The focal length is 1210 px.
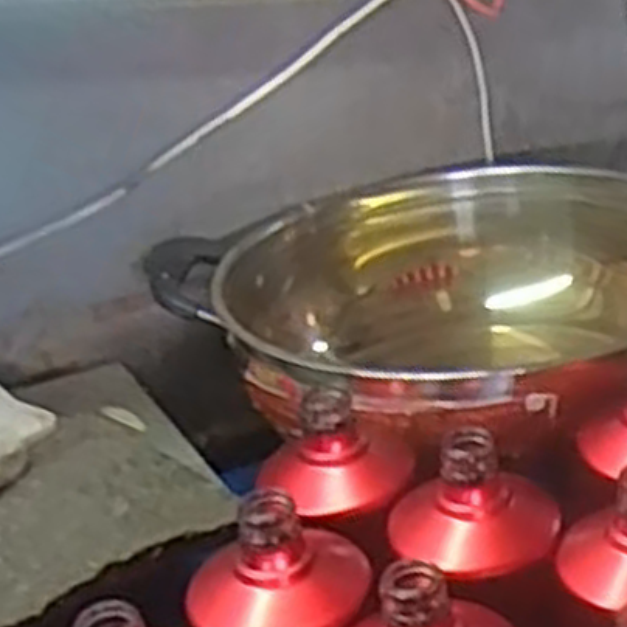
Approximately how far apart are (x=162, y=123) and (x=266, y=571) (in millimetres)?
416

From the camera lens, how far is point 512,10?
93.7 centimetres

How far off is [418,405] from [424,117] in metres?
0.34

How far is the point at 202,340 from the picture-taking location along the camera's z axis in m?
0.91

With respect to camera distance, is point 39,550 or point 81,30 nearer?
point 39,550

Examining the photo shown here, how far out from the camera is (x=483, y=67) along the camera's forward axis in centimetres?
92.2

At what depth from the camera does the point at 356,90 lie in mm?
888

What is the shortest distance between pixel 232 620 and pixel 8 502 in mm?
189

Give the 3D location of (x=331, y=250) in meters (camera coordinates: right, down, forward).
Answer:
(0.013, -0.043, 0.842)

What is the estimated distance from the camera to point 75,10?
2.550 feet

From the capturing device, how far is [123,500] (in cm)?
68.4

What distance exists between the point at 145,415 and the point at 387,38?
0.32 metres

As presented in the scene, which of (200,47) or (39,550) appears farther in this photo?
(200,47)

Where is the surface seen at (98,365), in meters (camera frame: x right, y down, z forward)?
(-0.146, 0.036, 0.876)

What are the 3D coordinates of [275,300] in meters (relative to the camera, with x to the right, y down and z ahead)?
(-0.024, -0.009, 0.838)

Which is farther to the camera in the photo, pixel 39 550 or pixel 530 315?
pixel 530 315

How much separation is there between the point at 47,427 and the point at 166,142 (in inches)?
9.10

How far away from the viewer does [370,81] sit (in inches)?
35.05

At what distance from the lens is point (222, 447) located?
0.92 m

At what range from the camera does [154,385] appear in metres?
0.91

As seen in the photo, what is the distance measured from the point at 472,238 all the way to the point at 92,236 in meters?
0.26
